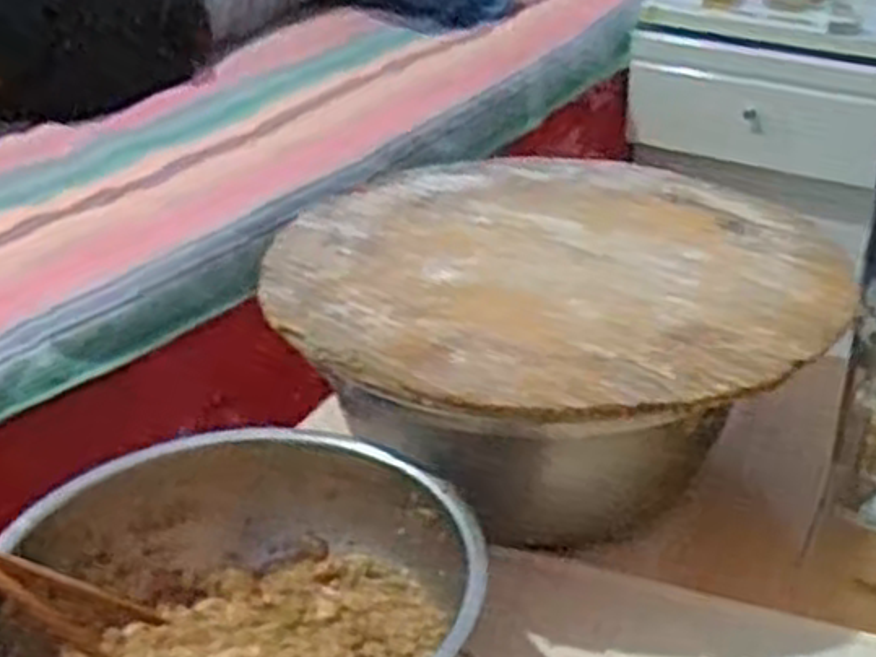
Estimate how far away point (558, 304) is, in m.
0.727
